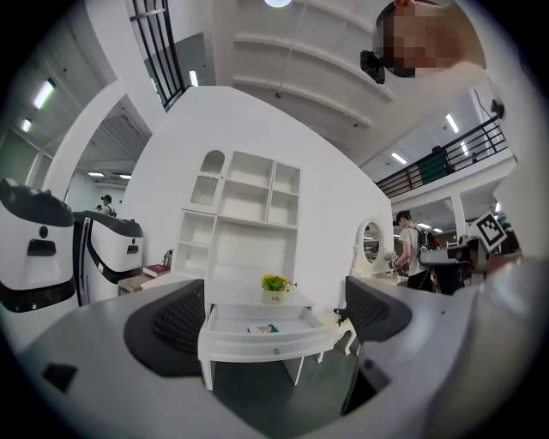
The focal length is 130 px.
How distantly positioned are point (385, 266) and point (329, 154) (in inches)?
73.75

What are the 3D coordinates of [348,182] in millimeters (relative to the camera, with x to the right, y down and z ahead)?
(1026, -518, 1692)

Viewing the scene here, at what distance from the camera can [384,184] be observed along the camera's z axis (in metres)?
3.762

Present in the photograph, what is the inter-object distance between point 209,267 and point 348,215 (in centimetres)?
166.2

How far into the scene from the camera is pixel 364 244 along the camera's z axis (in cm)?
153.6

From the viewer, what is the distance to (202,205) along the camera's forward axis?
3.043 feet

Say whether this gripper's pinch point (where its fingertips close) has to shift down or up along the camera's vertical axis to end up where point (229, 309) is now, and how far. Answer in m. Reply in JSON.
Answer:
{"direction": "down", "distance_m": 0.453}

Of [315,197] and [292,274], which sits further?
[315,197]

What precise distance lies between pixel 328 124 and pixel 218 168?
5.375m

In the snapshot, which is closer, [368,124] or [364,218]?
[364,218]

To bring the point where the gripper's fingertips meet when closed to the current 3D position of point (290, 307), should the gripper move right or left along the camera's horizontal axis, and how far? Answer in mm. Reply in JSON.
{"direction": "right", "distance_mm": 72}

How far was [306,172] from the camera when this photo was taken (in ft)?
5.037

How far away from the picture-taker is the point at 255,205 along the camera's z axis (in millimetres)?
1309

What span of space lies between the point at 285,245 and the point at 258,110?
6.517 feet

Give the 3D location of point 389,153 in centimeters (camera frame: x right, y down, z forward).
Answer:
(481.0, -281.1, 419.5)

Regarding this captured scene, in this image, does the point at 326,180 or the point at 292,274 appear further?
the point at 326,180

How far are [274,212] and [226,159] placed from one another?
70.0 cm

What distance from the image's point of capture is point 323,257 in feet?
4.518

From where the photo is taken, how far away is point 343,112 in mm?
3696

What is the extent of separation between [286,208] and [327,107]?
4846mm

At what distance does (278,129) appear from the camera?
1604 mm

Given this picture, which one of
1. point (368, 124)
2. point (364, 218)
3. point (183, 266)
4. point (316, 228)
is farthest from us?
point (368, 124)

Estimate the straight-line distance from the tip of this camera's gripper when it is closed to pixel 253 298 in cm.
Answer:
71.8

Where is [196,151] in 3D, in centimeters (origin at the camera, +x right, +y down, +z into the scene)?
(-95.6, -78.7, 127.8)

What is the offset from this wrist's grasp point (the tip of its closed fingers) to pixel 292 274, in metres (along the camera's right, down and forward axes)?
(0.127, 0.440, 0.953)

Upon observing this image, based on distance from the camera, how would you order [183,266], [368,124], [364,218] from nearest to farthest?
[183,266]
[364,218]
[368,124]

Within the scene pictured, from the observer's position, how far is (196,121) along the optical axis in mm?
1363
